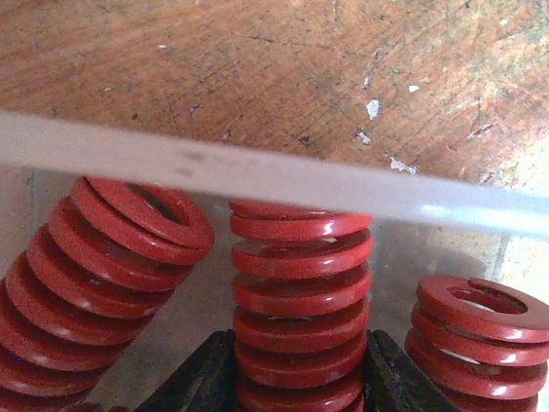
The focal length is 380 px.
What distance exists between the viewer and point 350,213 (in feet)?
0.25

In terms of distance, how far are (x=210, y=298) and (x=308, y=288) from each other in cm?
3.7

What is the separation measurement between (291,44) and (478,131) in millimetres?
51

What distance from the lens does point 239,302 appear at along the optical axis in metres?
0.08

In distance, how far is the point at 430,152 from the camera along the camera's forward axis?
0.310ft

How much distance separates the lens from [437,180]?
0.10 metres

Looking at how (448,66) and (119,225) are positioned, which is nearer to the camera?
(119,225)

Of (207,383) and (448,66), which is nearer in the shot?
(207,383)

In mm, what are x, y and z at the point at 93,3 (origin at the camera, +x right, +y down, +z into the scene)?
(-42, -47, 90)

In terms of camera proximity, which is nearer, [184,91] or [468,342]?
[468,342]

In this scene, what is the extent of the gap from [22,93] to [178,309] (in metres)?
0.07

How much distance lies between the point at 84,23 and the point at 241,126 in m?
0.04

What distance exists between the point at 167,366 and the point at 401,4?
11.2 centimetres

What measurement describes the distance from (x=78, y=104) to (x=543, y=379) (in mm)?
122

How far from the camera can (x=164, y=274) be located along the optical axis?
0.236 feet

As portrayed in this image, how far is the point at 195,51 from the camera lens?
9.2 cm

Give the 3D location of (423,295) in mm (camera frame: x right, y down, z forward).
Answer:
(34, 20, 83)

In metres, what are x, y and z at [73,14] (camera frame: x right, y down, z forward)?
(-0.047, -0.044, 0.091)

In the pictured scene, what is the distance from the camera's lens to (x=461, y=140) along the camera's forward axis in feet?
0.31

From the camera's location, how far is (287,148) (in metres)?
0.10

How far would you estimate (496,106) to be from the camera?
9.2 centimetres
